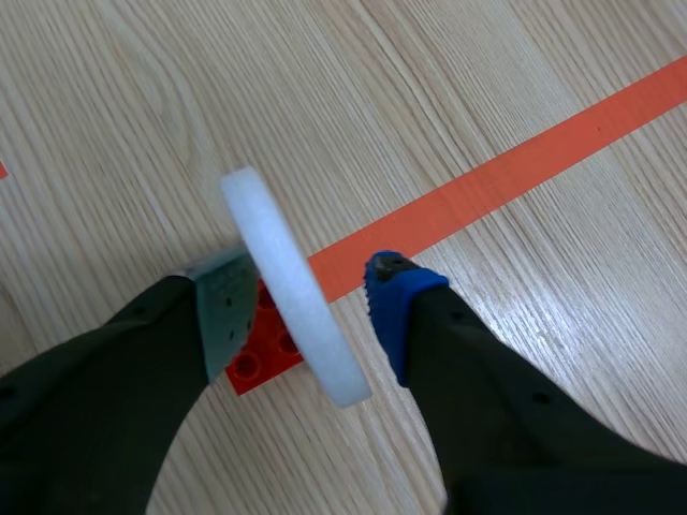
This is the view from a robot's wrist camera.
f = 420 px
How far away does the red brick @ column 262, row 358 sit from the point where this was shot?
14.8 centimeters.

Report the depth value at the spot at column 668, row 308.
18.6 centimeters.

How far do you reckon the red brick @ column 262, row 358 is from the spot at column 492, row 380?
10.3 centimeters.

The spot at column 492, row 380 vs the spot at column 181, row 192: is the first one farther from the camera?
No.

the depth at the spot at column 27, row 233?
16.0 centimeters.

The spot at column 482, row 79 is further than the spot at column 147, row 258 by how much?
3.3 centimeters.

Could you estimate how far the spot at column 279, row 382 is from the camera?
16.0 centimeters.

